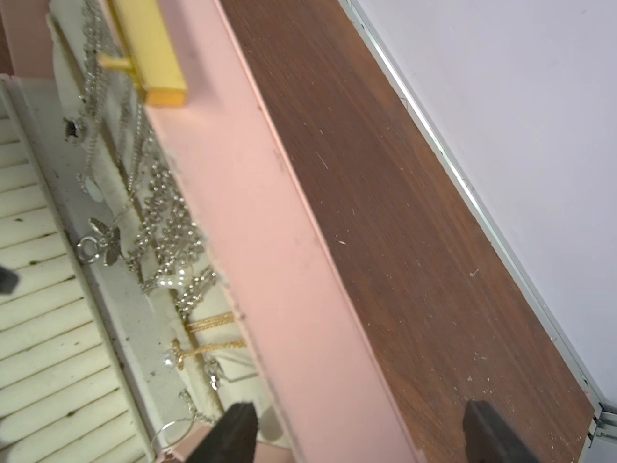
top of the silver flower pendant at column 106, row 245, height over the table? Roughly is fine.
0.07 m
